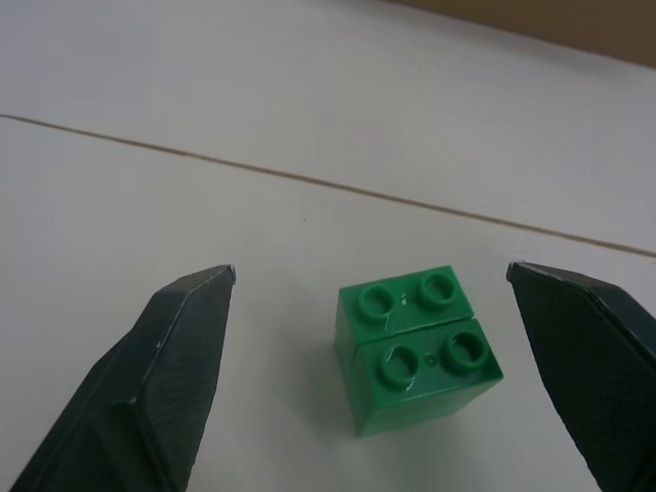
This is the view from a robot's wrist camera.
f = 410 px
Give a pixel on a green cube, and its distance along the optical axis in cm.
<417, 345>, 9.5 cm
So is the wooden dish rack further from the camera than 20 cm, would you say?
I can't find the wooden dish rack in this picture.
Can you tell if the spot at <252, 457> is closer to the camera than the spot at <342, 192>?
Yep
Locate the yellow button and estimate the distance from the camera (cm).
No yellow button in view, so I can't say.
